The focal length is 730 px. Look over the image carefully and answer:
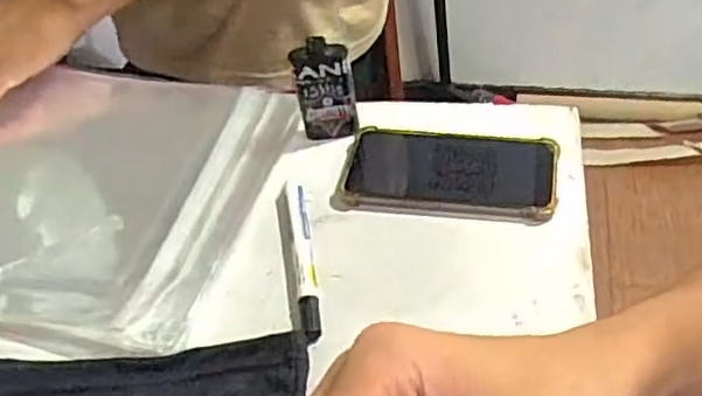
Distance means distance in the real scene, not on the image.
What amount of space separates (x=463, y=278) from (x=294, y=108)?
22.2 centimetres

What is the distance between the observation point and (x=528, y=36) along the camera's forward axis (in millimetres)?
1777

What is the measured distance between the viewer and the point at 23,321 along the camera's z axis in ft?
1.73

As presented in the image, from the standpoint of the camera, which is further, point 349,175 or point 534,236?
point 349,175

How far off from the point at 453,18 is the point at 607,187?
0.56 metres

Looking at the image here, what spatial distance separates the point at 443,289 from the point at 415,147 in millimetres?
136

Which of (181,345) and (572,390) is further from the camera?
(181,345)

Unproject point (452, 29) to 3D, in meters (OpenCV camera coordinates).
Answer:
(0.252, -0.417, 1.771)

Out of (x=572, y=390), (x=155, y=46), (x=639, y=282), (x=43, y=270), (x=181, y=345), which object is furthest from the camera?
(x=639, y=282)

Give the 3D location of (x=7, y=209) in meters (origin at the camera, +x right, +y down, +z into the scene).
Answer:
(-0.459, 0.014, 1.055)

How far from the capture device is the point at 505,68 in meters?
1.83

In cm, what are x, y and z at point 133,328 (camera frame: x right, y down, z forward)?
(-13.8, 8.4, 49.4)

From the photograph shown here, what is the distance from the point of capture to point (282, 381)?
0.46 metres

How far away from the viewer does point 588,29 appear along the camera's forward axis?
1.73 metres

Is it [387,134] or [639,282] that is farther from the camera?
[639,282]

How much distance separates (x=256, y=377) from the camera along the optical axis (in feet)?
1.54

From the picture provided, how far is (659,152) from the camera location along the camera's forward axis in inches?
67.64

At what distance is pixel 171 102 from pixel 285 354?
301mm

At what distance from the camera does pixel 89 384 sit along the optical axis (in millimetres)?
483

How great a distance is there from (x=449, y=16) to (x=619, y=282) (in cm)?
74.5

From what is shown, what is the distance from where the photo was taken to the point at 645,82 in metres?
1.76

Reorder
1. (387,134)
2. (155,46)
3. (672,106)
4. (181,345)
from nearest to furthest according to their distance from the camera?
(181,345)
(387,134)
(155,46)
(672,106)

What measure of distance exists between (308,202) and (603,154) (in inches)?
53.23
